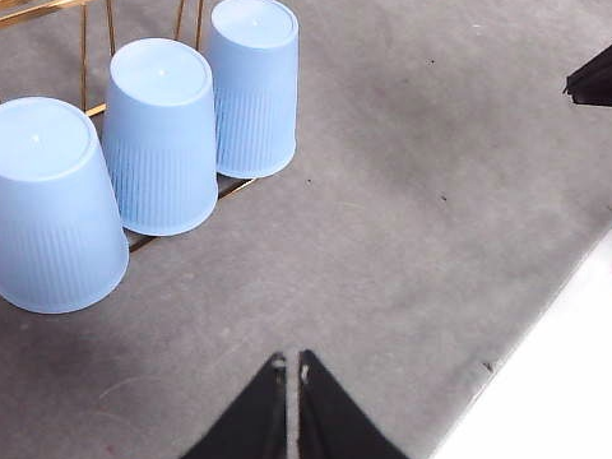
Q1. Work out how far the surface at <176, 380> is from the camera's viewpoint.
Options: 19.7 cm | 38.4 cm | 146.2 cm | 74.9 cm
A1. 38.4 cm

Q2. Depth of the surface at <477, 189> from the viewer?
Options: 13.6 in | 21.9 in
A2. 21.9 in

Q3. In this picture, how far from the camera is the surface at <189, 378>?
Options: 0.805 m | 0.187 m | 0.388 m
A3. 0.388 m

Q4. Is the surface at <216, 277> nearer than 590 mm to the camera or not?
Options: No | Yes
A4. Yes

